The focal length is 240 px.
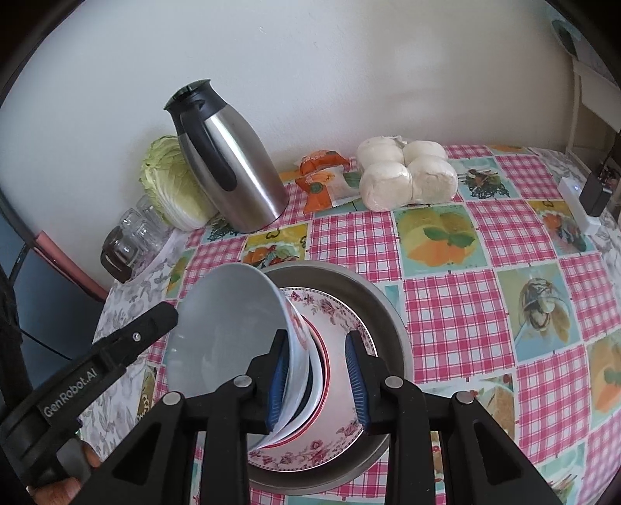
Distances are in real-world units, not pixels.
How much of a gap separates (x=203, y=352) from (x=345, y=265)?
0.21 meters

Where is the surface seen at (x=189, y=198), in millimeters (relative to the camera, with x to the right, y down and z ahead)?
(-239, -144, 395)

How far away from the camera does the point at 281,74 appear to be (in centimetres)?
33.4

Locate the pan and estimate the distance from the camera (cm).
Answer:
[373,299], 21.4 cm

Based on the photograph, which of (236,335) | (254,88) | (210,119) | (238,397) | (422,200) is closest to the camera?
(238,397)

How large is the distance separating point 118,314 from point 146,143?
43.8cm

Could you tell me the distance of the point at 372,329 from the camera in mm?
201

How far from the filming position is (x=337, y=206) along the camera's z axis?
362mm

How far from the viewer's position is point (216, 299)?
5.63 inches

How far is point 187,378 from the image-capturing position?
130 mm

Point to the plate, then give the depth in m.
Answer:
(334, 315), 0.229 m

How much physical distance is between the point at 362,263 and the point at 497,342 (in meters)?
0.20

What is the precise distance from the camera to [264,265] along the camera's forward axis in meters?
0.35

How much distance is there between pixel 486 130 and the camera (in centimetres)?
36.2

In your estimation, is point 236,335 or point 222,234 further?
point 222,234

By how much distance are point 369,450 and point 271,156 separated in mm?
552

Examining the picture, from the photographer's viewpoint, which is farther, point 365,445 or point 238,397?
point 365,445

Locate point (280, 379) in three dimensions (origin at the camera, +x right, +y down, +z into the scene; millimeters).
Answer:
(-13, 41, 86)

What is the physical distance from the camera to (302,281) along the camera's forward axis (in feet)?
0.83
